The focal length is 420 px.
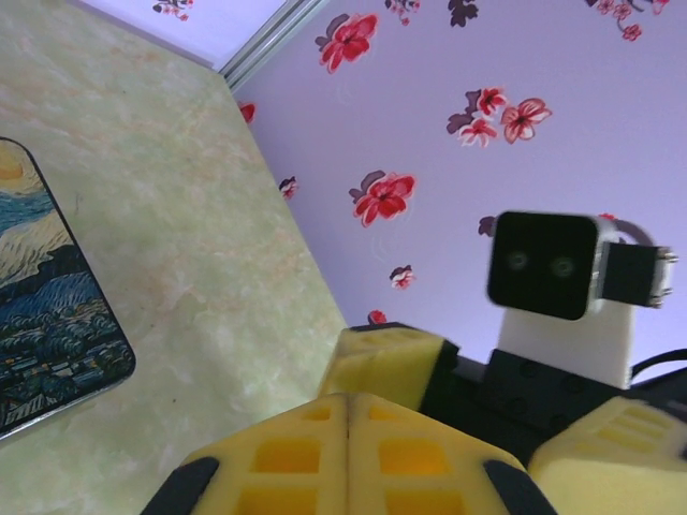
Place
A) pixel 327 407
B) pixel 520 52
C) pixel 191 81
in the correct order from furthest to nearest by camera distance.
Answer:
pixel 191 81 → pixel 520 52 → pixel 327 407

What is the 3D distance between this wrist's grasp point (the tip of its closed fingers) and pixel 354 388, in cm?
3.9

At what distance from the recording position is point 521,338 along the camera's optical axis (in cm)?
17.1

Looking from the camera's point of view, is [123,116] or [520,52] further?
[520,52]

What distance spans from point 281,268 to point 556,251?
478 mm

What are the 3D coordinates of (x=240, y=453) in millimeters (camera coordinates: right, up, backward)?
(-16, -31, -65)

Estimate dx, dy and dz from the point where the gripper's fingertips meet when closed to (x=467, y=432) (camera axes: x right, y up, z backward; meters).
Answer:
(0.048, -0.040, -0.073)

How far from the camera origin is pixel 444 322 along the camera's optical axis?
0.683 metres

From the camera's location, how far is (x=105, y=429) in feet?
1.031

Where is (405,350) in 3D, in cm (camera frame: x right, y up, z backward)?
(2.2, -3.3, -15.0)

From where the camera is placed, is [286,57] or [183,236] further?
[286,57]

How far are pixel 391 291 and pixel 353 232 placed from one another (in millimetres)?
121

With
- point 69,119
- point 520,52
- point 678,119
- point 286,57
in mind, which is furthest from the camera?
point 286,57

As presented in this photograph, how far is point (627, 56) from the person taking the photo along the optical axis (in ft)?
1.818

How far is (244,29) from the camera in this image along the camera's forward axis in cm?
73.9

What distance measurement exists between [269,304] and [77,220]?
9.48 inches

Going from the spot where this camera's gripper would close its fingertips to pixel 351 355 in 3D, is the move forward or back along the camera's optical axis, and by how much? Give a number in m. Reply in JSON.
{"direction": "forward", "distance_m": 0.035}

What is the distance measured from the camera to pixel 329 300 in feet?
2.199

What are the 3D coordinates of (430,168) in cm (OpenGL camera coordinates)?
(14.0, 14.2, -67.6)

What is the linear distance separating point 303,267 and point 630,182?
1.554 feet

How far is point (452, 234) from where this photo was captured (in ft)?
2.194

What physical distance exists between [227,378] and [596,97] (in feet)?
1.954

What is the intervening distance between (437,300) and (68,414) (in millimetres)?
523

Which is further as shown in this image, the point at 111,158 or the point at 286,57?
the point at 286,57

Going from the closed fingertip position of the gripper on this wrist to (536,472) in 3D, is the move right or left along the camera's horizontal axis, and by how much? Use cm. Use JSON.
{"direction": "right", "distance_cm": 3.8}

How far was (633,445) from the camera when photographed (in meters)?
0.095

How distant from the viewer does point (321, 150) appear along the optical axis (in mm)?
756
